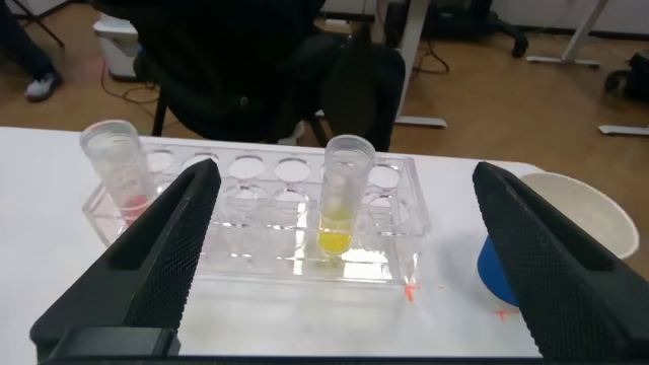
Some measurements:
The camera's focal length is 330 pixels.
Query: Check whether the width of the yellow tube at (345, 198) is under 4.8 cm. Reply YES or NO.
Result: YES
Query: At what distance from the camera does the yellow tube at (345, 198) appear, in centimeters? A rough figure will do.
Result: 21
